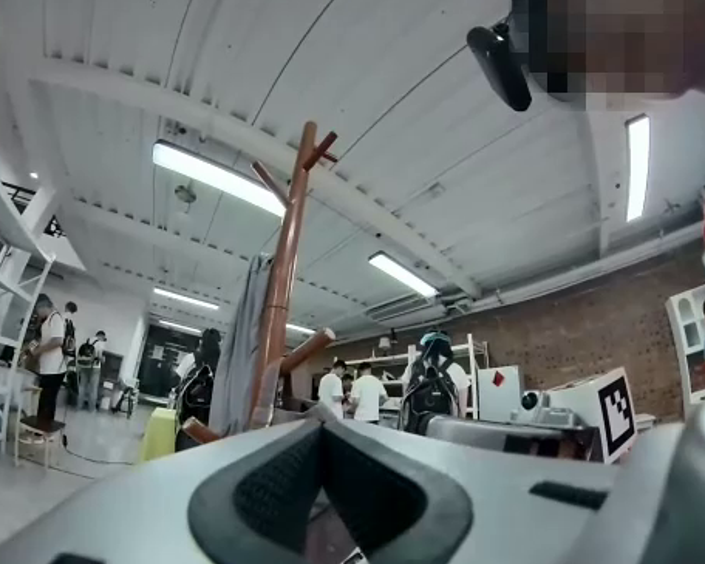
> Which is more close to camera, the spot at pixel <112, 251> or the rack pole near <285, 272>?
The rack pole near <285, 272>
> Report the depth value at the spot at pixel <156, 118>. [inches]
~52.4 in
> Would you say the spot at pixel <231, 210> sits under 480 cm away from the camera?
Yep
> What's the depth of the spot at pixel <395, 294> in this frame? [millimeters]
~4263 mm
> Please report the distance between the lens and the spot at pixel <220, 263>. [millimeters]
~3275 mm
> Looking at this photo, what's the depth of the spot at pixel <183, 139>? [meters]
~1.564 m
